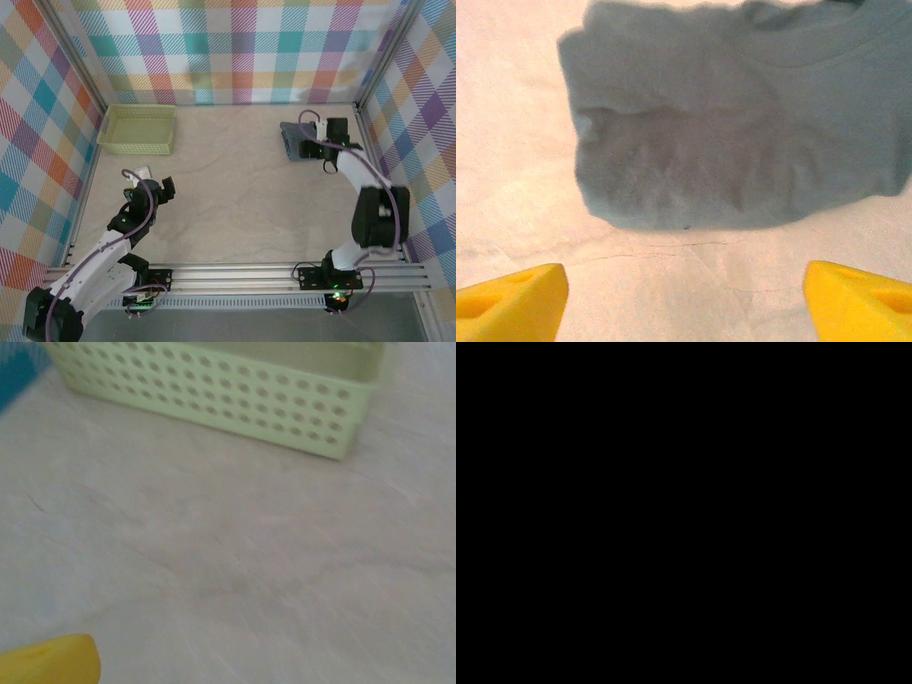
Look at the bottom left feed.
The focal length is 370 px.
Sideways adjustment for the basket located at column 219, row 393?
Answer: Left: 4.7 cm.
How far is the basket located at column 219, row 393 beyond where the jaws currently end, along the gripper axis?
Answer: 23.3 cm.
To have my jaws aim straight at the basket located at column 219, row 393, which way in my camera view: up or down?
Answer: Up.
